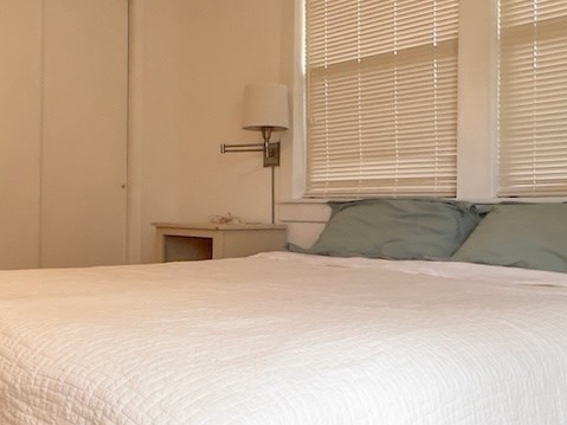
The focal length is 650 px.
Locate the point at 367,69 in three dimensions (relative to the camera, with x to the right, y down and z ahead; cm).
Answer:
(40, -72, 336)

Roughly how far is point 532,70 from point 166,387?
7.88 ft

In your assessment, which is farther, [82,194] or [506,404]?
[82,194]

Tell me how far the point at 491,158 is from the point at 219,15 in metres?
1.99

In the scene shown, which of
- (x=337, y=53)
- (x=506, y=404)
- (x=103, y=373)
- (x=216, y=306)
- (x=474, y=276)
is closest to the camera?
(x=103, y=373)

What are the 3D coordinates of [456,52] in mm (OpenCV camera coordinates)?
(744, -706, 3044)

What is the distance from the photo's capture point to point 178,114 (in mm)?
4339

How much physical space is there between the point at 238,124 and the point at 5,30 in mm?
1457

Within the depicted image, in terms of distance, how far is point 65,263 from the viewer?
3.77 metres

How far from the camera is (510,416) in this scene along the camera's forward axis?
46.4 inches

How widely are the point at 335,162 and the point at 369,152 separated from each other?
0.69 ft

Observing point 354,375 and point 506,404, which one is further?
point 506,404

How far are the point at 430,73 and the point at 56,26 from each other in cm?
217

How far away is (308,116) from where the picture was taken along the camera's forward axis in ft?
11.8

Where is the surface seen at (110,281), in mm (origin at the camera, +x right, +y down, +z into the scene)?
(-518, 206, 1891)

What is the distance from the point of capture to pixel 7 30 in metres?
3.50

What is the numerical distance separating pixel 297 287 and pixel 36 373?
1.03m

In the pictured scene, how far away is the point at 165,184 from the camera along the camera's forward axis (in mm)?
4280

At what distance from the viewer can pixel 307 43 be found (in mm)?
3614

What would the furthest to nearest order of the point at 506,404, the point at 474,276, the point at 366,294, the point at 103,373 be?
1. the point at 474,276
2. the point at 366,294
3. the point at 506,404
4. the point at 103,373

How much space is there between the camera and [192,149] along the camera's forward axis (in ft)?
13.9

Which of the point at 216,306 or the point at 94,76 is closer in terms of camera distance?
the point at 216,306

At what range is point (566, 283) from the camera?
6.56 feet
